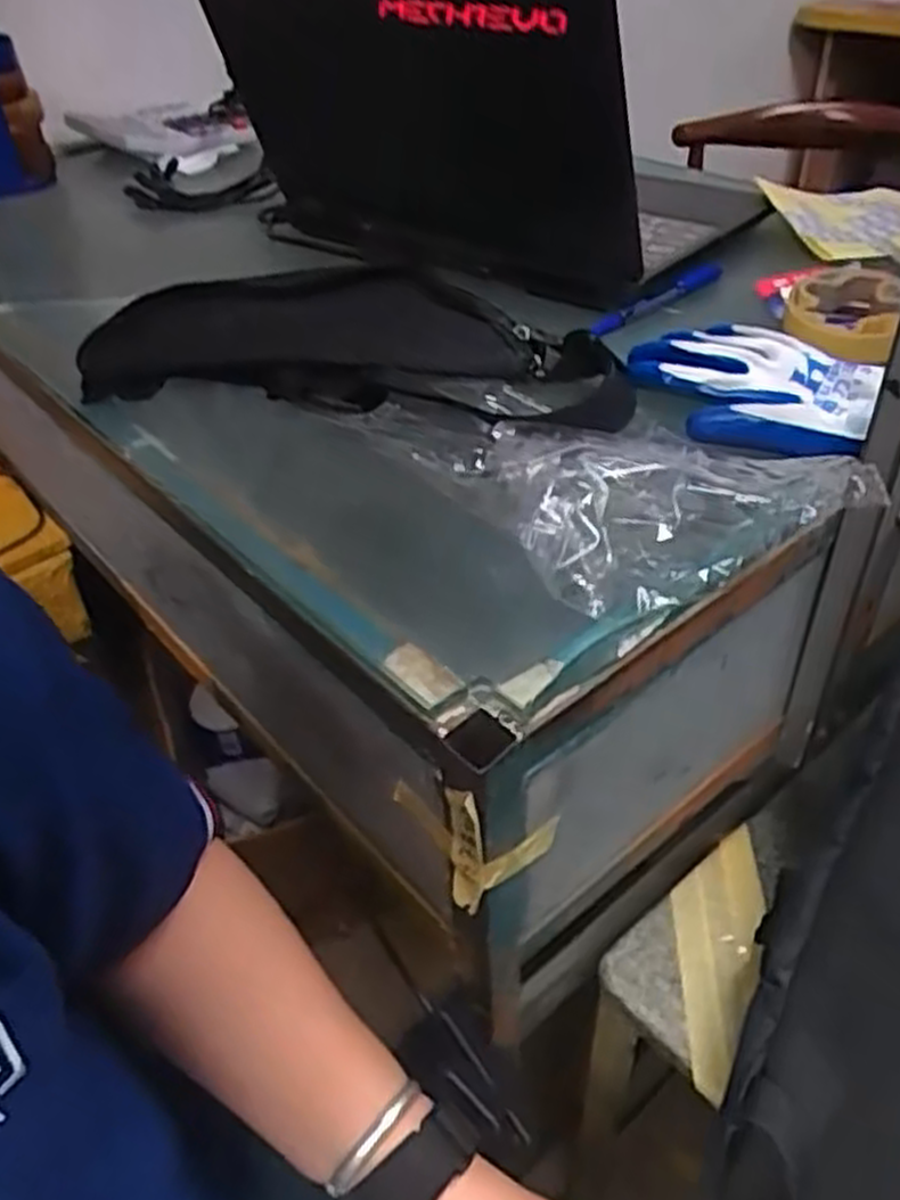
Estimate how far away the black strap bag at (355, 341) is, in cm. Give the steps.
Edge pixels: (77, 351), (633, 387)
True size: about 34.3 cm
Apparent size = sqrt((633 - 77)^2 + (387 - 351)^2) = 557 px
Focal length: about 910 px
Distance from the camera = focal length * true size / apparent size = 910 * 34.3 / 557 = 56.0 cm
